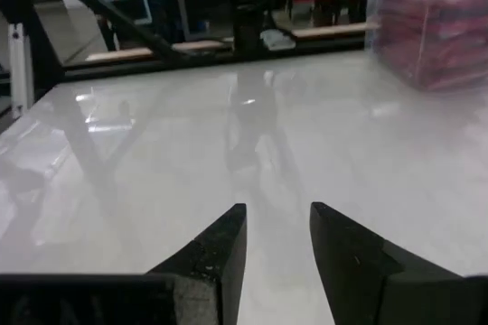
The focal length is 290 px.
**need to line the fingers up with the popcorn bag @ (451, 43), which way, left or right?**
Should be right.

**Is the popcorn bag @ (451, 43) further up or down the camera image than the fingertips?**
In the camera image, the popcorn bag @ (451, 43) appears further up.

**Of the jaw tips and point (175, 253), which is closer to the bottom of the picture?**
Point (175, 253) is closer to the bottom edge than the jaw tips.

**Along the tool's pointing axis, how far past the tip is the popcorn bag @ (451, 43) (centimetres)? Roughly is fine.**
Close to 27 centimetres.

